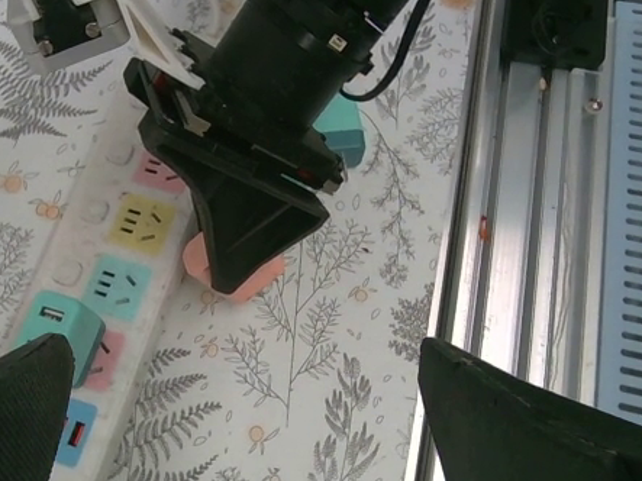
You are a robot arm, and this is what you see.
(1) Scanning the photo from its right edge to its left, does the centre come before or after the white plastic power strip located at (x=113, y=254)?
Solution: Before.
(2) The teal cube-shaped plug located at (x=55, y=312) lands on which side, left or right, if the image is flipped top-to-bottom?
Solution: Left.
